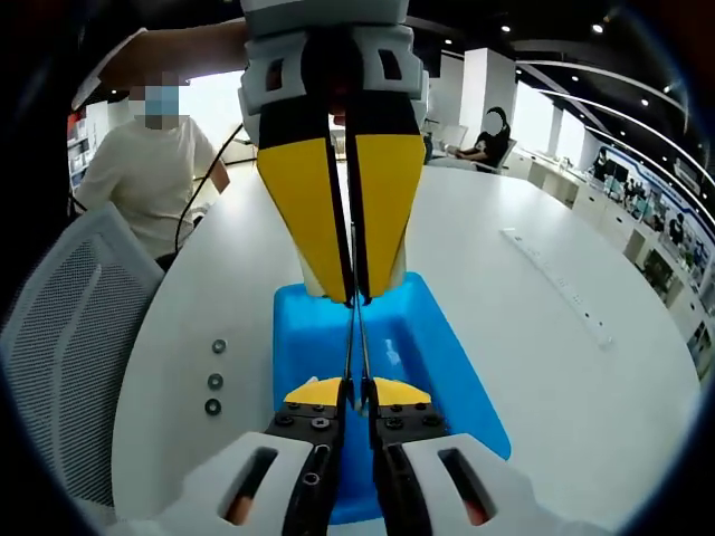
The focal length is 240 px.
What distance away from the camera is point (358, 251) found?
2.56 inches

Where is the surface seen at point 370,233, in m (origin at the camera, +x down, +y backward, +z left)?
(-0.010, -0.061, -0.003)

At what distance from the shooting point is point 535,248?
35.4 centimetres

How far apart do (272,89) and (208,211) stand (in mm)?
468

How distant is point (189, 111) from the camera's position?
2496 millimetres

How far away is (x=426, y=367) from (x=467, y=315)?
89 millimetres

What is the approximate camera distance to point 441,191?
0.533 metres

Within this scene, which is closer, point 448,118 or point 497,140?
point 497,140

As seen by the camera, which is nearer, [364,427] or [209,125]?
[364,427]

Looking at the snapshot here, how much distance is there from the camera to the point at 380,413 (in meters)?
0.074

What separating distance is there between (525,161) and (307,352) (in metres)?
3.298

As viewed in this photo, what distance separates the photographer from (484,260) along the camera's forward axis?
1.023 feet

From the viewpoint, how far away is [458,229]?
14.97 inches

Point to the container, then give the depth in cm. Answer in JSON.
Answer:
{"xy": [447, 367], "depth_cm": 15.0}

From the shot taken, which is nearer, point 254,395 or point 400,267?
point 400,267

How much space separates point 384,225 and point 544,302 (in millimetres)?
310

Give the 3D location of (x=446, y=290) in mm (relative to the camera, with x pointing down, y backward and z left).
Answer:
(21, -261, -99)

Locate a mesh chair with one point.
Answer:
(67, 325)

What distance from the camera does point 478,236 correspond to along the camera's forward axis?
36.8 centimetres
